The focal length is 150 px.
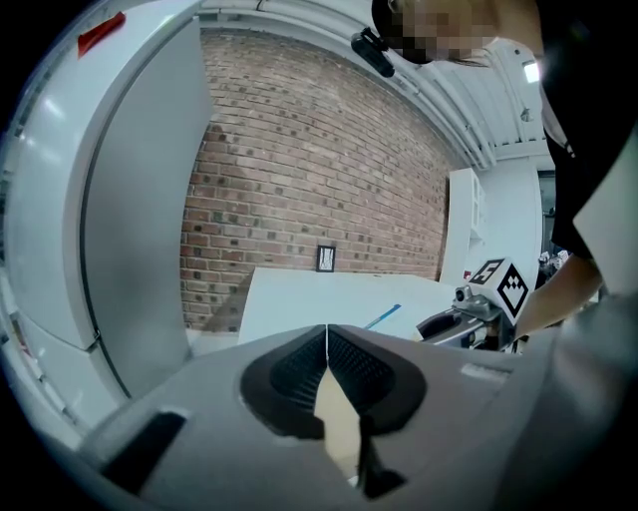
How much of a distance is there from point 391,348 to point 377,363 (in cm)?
1.3

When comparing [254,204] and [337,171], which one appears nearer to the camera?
[254,204]

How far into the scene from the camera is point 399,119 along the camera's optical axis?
3.354 feet

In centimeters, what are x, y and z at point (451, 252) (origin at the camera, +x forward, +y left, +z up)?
(131.4, -133.5, -0.1)

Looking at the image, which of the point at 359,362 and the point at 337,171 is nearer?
the point at 359,362

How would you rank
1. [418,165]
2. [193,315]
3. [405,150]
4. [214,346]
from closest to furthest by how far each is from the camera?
[193,315]
[214,346]
[405,150]
[418,165]

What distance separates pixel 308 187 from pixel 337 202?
19.5cm

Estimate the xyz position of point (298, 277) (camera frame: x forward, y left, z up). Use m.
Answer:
(0.677, 0.120, -0.120)

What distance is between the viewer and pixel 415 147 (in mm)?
1128

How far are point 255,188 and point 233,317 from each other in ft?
2.294

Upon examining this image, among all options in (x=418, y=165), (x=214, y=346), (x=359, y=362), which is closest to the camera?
(x=359, y=362)

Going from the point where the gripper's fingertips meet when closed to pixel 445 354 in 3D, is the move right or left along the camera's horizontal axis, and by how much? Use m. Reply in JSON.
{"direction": "right", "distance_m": 0.047}

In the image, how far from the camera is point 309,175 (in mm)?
785

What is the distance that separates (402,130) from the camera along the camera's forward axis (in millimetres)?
1045

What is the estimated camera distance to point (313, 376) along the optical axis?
0.079m

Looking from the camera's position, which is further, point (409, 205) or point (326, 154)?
point (409, 205)

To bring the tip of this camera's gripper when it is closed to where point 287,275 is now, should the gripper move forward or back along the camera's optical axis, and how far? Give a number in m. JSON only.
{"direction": "forward", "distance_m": 0.570}

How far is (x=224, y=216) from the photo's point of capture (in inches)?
25.29

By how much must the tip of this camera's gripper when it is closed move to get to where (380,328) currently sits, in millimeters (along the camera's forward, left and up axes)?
(212, -124, -130)

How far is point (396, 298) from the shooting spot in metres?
0.555

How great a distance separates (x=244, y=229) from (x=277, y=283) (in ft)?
1.158

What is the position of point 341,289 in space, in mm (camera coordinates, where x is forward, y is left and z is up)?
(597, -68, -155)

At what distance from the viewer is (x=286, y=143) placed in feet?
2.319

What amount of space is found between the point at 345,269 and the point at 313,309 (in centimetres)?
59.2

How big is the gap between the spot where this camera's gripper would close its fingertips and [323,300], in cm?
36.0

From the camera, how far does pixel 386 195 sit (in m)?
1.026

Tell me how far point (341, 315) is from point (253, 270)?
0.550 m
